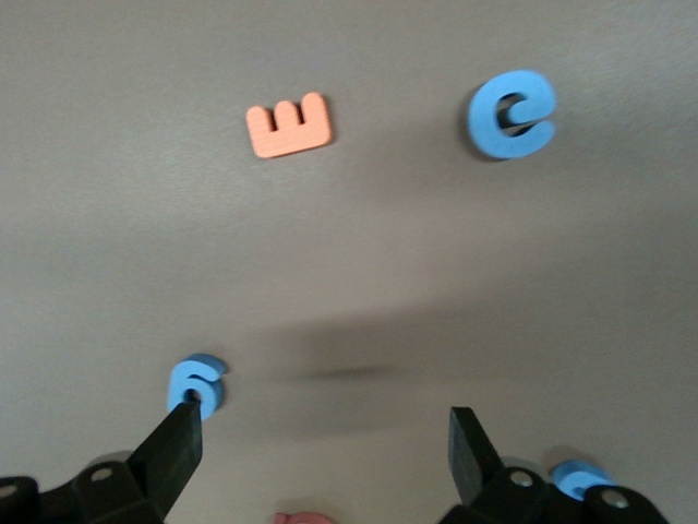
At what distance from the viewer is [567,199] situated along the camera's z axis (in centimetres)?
17.3

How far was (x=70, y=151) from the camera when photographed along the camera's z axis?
18.7cm

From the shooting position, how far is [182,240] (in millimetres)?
193

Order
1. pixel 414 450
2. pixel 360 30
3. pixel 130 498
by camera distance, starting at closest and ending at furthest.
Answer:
pixel 130 498 → pixel 360 30 → pixel 414 450

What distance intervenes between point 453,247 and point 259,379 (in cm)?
11.2

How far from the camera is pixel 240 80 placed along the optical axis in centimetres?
17.3

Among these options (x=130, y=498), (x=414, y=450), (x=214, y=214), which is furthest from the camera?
(x=414, y=450)

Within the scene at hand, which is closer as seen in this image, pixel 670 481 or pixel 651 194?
pixel 651 194

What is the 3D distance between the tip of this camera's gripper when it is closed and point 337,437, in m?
0.05

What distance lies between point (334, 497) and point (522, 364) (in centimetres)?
12.0

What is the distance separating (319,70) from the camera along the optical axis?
169 mm

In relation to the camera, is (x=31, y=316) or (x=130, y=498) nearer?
(x=130, y=498)

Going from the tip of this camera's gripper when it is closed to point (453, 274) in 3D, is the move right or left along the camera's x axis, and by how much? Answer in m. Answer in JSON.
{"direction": "right", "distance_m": 0.054}

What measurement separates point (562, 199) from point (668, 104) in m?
0.05

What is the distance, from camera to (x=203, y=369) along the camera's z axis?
7.93 inches

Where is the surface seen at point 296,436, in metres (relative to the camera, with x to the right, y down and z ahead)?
(-0.028, 0.086, 0.213)

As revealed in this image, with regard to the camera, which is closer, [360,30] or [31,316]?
[360,30]

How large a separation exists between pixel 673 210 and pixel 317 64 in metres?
0.16

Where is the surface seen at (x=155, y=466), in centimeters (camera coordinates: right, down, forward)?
(-5.5, 5.6, 11.7)

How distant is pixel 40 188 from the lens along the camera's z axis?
19.2 cm

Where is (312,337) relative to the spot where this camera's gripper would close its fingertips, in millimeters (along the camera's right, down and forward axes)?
(-8, -29, 35)

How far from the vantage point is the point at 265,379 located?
20.7 centimetres

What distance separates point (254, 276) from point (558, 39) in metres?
0.16

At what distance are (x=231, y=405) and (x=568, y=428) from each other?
164 mm

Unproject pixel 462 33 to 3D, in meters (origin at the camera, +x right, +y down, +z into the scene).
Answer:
(0.043, -0.090, 0.161)

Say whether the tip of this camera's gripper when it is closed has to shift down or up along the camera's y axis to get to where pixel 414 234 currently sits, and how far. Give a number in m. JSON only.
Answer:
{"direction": "up", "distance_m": 0.076}

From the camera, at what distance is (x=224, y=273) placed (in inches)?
7.67
